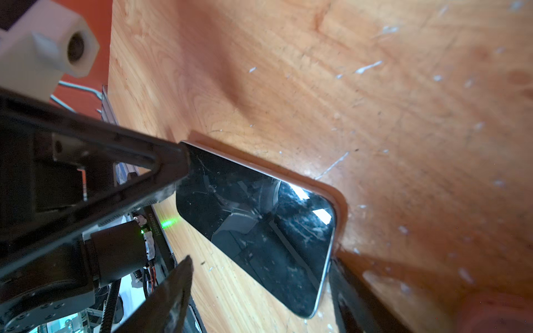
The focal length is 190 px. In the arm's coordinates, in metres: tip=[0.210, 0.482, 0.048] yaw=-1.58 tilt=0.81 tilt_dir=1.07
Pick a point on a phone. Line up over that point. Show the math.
Phone: at (269, 221)
Where the gripper would land: (283, 248)
Offset right in the image: about -0.011 m
Offset up in the image: about 0.014 m
Image right, in the arm's axes = (cos(yaw), sin(yaw)) = (cos(-1.58), sin(-1.58)) = (-0.009, -1.000)
Image up, in the arm's axes = (-sin(yaw), cos(yaw)) = (1.000, -0.009)
Move = offset right * image right + offset up * image up = -0.011 * (-0.009, -1.000) + 0.014 * (1.000, -0.009) = (0.014, 0.011) m
Target = tip + move = (0.210, 0.482) + (0.014, 0.011) = (0.224, 0.493) m
Distance to move = sqrt(0.014^2 + 0.011^2) = 0.018 m
Lined up before moving (within 0.02 m)? 0.018 < 0.02, so yes
